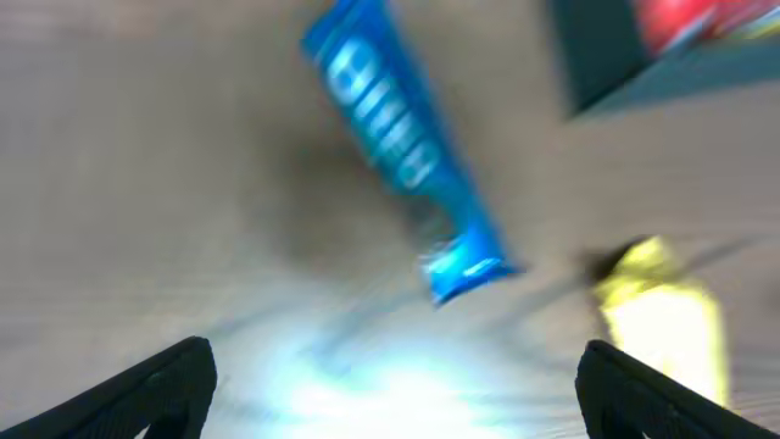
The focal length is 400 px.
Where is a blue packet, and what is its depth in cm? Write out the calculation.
Pixel: (354, 46)
Endpoints: (371, 164), (443, 128)
Size in the image = √((443 - 371)² + (164 - 128)²) = 80 px
True size ≈ 4.5 cm
Depth = focal length · true size / size in the image = 400 · 4.5 / 80 = 22.5 cm
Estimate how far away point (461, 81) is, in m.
0.260
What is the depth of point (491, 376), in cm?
24.4
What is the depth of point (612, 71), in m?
0.246
